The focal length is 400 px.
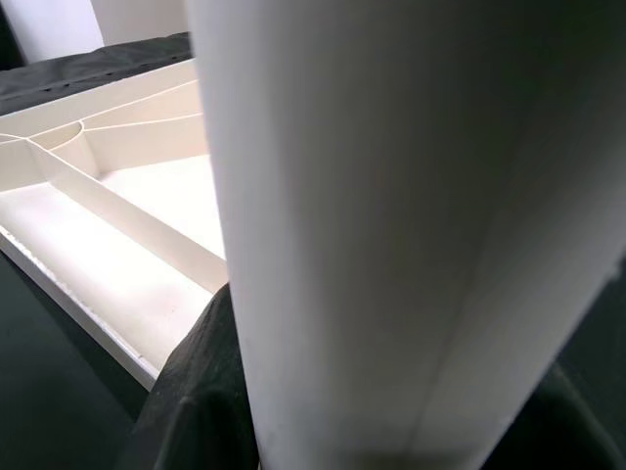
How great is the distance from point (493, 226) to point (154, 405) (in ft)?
0.178

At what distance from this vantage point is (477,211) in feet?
0.148

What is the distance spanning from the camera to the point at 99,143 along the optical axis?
10.77 inches

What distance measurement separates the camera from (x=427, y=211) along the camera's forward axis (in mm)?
46

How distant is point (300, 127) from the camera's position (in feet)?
0.153

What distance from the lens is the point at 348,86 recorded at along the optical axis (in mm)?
43

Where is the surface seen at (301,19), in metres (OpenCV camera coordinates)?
(-0.001, -0.022, 0.041)

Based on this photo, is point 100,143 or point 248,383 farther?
point 100,143

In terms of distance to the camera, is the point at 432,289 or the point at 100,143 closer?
the point at 432,289

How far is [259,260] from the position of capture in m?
0.059

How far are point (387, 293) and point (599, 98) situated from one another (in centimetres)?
3.2

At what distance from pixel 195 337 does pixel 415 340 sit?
3.6 centimetres

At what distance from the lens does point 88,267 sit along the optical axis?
196 mm

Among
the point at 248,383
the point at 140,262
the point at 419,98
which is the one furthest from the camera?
the point at 140,262

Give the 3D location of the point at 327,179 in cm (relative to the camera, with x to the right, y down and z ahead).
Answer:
(0.2, -0.6, 4.8)

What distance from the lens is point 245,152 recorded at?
54mm

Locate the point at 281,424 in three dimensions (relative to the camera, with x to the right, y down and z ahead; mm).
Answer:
(-5, 29, 60)

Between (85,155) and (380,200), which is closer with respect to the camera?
(380,200)

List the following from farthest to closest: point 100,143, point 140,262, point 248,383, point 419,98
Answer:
point 100,143 → point 140,262 → point 248,383 → point 419,98

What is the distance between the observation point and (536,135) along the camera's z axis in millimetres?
42

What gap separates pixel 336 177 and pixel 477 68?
0.018m

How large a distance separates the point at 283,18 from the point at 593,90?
1.30 inches

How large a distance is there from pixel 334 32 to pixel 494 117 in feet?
0.062
